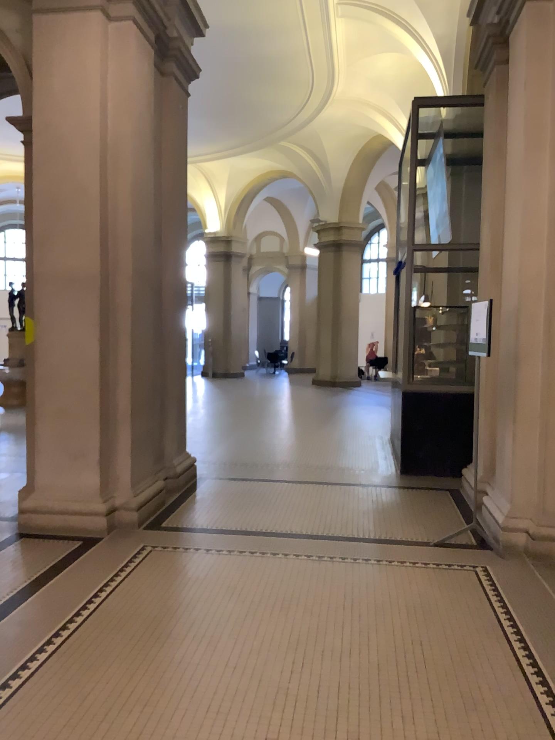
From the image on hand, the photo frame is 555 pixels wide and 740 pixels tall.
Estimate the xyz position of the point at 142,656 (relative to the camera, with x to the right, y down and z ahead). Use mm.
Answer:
(-643, 1403, 2961)

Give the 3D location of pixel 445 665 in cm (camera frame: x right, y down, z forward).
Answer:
(79, 143, 292)

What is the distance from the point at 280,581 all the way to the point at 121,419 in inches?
73.9

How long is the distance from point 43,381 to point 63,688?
258cm

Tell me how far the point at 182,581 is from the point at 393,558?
4.79 ft

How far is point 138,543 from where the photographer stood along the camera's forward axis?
4508mm

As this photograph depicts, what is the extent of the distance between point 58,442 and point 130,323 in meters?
1.08

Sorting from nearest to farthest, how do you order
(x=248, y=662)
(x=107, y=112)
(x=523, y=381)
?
(x=248, y=662), (x=523, y=381), (x=107, y=112)

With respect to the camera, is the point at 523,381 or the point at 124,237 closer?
the point at 523,381

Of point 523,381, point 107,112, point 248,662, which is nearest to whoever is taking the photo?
point 248,662

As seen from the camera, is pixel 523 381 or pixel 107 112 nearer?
pixel 523 381

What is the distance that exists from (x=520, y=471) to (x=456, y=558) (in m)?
0.78

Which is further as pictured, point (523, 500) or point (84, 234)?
point (84, 234)

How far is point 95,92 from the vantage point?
15.5ft

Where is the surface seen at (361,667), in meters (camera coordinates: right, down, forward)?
(0.40, 1.42, 2.89)

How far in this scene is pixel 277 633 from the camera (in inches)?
126

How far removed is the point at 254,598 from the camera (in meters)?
3.62

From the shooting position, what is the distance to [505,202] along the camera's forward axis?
4586mm

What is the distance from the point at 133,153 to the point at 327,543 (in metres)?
3.36

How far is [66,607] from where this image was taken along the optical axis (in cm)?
346

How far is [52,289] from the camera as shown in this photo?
474 centimetres

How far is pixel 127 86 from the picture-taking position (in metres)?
4.81

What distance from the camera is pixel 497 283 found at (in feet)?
15.6
